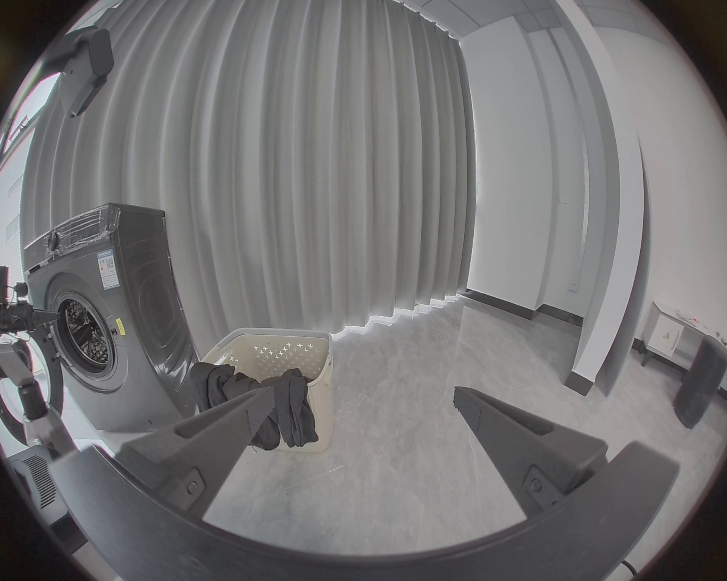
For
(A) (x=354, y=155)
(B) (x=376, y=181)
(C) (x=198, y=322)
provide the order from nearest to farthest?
1. (C) (x=198, y=322)
2. (A) (x=354, y=155)
3. (B) (x=376, y=181)

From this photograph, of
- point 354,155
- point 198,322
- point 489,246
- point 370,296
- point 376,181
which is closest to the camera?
point 198,322

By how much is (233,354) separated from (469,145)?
231.0 centimetres

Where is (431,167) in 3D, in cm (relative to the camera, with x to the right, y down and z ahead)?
(50.8, -91.6, 127.6)

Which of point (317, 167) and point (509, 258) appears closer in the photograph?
point (317, 167)

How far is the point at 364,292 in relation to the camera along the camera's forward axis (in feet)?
4.15

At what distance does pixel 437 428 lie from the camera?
2.022 ft

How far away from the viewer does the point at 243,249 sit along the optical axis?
895 millimetres

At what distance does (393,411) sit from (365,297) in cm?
72.7

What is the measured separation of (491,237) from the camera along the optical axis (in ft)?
5.24

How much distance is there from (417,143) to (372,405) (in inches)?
62.56

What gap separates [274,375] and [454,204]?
1731 mm

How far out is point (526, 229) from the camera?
1.30 metres

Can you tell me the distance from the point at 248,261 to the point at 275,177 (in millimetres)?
445

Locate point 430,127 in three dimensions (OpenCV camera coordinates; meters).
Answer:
(0.500, -1.227, 1.167)

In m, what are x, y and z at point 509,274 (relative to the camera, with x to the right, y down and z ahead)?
(1.302, -0.140, 1.514)

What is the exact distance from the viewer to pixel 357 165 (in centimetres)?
101.1

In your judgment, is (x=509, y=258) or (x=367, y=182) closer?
(x=367, y=182)

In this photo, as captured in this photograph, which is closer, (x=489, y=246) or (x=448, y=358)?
(x=448, y=358)

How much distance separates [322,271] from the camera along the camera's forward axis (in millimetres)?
1124

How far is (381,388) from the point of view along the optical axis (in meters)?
0.84

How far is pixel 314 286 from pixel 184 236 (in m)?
0.73

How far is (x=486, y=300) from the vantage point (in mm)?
1765
